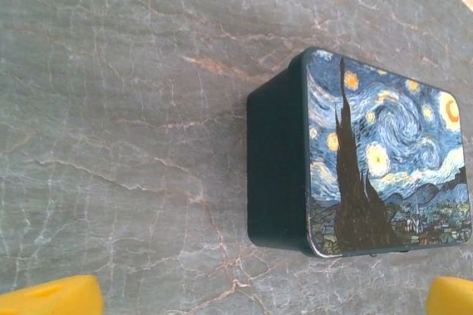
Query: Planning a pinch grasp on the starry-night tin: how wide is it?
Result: About 12.6 cm
